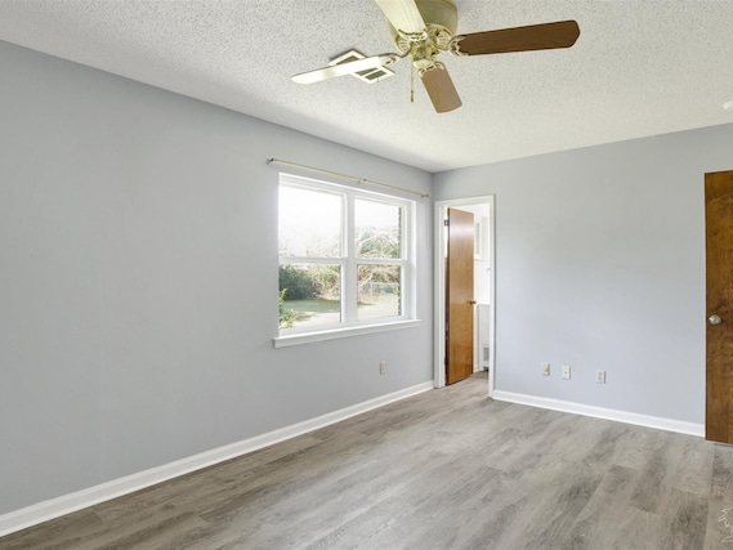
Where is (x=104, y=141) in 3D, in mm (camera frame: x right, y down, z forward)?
(-1462, -751, 2492)

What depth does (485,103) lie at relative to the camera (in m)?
2.89

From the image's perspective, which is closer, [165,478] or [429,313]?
[165,478]

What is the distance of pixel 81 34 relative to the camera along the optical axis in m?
2.11

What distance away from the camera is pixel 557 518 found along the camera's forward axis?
87.6 inches

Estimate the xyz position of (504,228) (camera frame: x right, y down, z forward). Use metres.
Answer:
(1.40, -0.47, 4.38)

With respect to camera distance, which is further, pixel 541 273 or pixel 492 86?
pixel 541 273

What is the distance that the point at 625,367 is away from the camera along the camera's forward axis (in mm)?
3678

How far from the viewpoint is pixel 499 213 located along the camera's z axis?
14.5 feet

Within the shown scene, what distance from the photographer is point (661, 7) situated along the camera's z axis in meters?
1.83

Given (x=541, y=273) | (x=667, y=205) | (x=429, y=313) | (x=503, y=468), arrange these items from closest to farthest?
(x=503, y=468) → (x=667, y=205) → (x=541, y=273) → (x=429, y=313)

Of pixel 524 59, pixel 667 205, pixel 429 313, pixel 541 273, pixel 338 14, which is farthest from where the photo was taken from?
pixel 429 313

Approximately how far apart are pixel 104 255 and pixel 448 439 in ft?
8.62

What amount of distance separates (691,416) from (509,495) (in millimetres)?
1967

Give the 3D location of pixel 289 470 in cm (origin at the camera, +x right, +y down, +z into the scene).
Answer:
(-49, 125, 281)

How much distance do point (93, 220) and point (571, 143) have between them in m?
3.66

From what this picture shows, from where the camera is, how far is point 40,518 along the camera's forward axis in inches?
88.5

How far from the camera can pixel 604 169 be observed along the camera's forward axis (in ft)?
12.4

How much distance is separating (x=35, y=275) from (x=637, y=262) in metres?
4.17

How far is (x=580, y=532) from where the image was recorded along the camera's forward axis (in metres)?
2.10

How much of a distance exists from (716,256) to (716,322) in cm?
49

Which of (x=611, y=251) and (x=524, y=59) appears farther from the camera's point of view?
(x=611, y=251)

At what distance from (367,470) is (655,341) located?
2.57 meters
